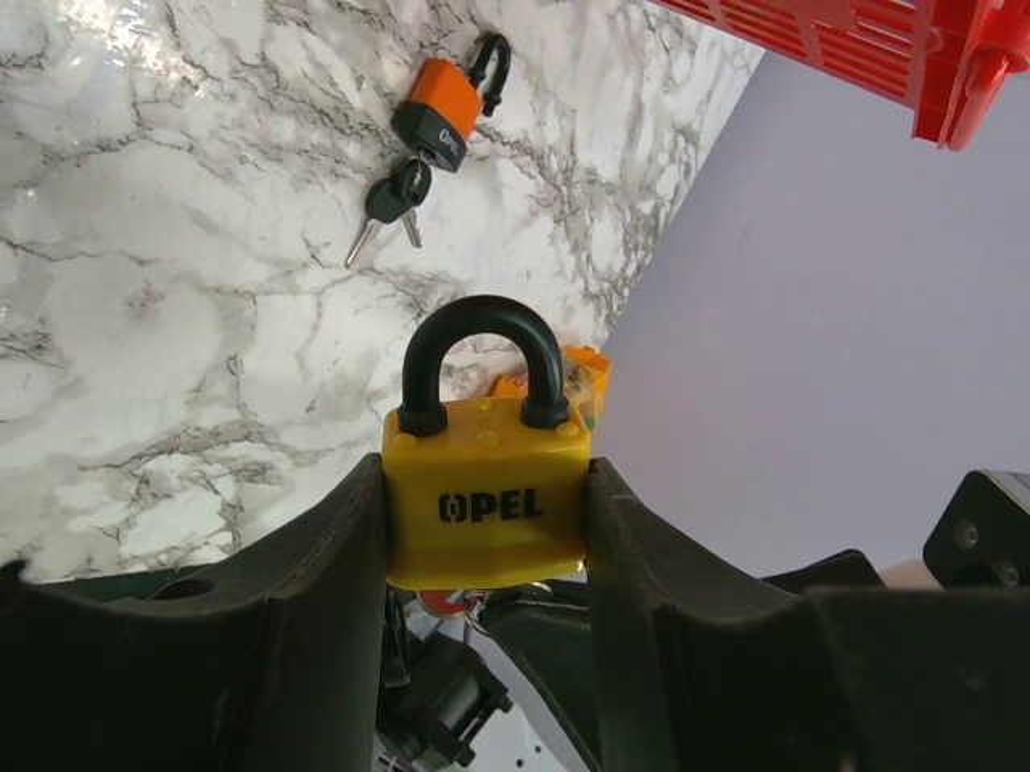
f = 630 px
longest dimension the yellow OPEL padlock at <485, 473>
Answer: Approx. 63 mm
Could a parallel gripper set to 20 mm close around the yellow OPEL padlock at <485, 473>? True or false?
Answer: False
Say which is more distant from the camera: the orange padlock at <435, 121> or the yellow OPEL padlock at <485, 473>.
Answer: The orange padlock
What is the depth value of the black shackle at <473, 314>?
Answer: Approx. 124 mm
